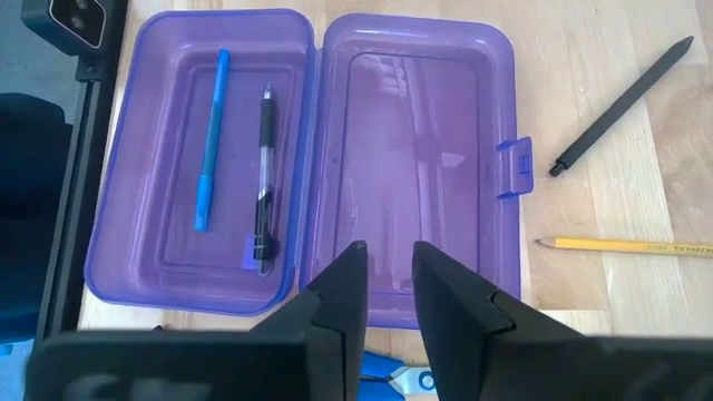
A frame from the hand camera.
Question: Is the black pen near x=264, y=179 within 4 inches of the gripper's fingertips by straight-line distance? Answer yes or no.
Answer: No

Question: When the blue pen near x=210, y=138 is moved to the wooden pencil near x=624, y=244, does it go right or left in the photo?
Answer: Right

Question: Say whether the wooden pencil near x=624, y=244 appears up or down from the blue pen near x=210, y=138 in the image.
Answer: Down

